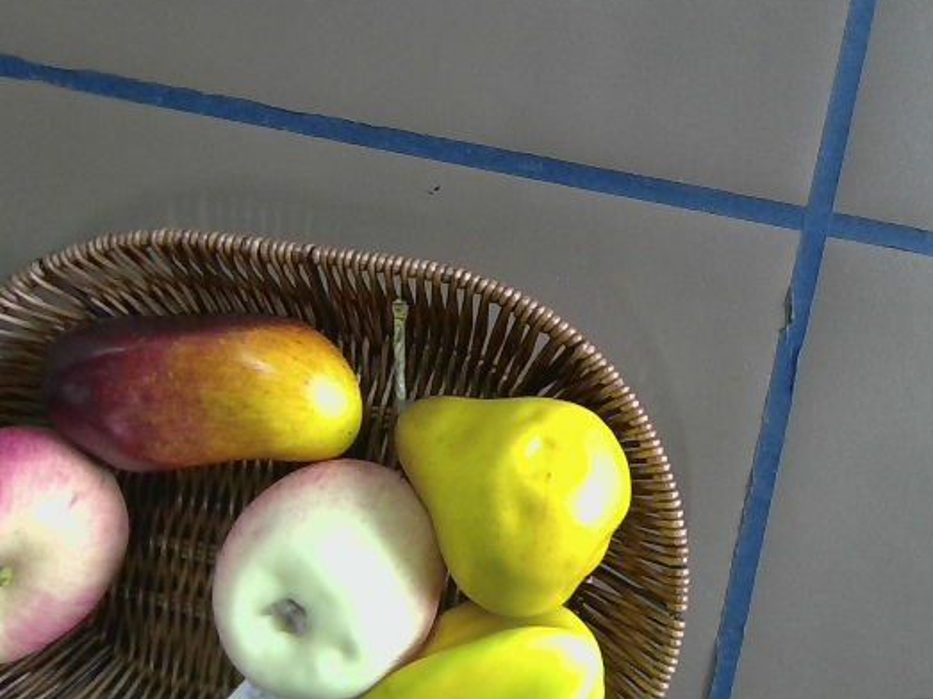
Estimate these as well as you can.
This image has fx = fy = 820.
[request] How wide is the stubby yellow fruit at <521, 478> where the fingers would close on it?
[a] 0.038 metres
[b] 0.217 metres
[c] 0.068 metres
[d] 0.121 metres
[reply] [c]
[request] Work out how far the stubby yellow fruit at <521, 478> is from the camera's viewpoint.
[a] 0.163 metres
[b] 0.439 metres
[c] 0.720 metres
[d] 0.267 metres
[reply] [d]
